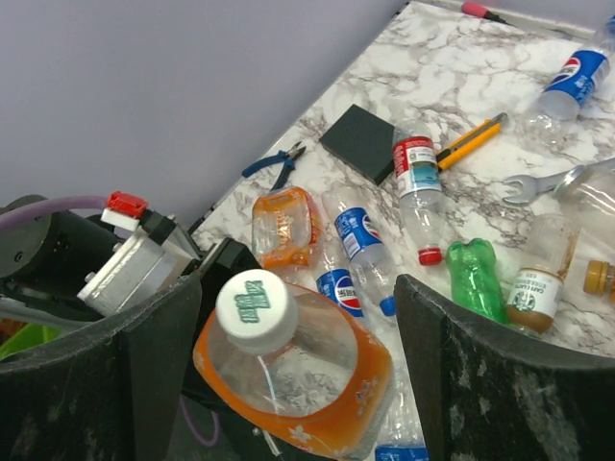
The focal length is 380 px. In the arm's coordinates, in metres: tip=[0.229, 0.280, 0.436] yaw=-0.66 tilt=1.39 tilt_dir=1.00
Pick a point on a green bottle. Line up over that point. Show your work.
Green bottle: at (471, 263)
Going straight down, the gripper lands at: (340, 314)
Offset right in the image ~ 0.062 m
Offset up in the image ~ 0.139 m
Image right, in the arm's axes = (cos(yaw), sin(yaw)) = (cos(-0.66), sin(-0.66)) = (0.790, -0.613)
Image up, in the arm's axes = (-sin(yaw), cos(yaw)) = (0.613, 0.790)
Move = offset right * image right + offset up * image up = 0.062 * (0.790, -0.613) + 0.139 * (0.613, 0.790) = (0.134, 0.072) m
New position = tip + move = (0.229, 0.280) + (0.134, 0.072) = (0.363, 0.352) m
Length of the move = sqrt(0.134**2 + 0.072**2) = 0.152 m
Already lined up (within 0.02 m)? 0.152 >= 0.02, so no
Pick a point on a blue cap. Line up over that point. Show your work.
Blue cap: at (385, 307)
Going straight down, the gripper lands at: (340, 314)
Offset right in the image ~ -0.060 m (measured parallel to the ground, though from here the point appears right of the landing spot)
Offset up in the image ~ 0.107 m
Image right, in the arm's axes = (cos(yaw), sin(yaw)) = (cos(-0.66), sin(-0.66)) = (0.790, -0.613)
Image up, in the arm's axes = (-sin(yaw), cos(yaw)) = (0.613, 0.790)
Move = offset right * image right + offset up * image up = -0.060 * (0.790, -0.613) + 0.107 * (0.613, 0.790) = (0.018, 0.121) m
New position = tip + move = (0.229, 0.280) + (0.018, 0.121) = (0.247, 0.401) m
Length of the move = sqrt(0.018**2 + 0.121**2) = 0.122 m
Already lined up (within 0.02 m)? 0.122 >= 0.02, so no
